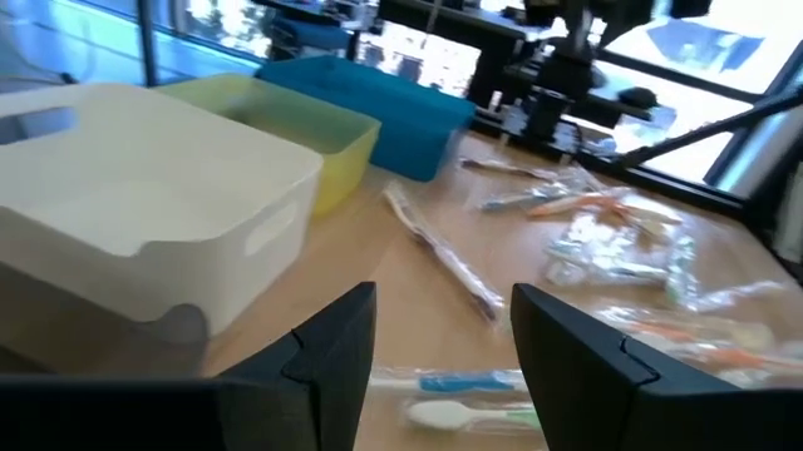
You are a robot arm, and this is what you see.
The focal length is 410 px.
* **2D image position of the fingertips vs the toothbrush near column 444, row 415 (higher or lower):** higher
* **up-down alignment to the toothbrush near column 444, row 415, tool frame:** down: 11.5 cm
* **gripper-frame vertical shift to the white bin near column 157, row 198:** down: 3.5 cm
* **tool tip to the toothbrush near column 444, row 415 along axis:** 7.6 cm
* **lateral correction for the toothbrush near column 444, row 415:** right
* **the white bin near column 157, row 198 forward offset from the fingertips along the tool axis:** 22.8 cm
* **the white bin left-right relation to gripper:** left
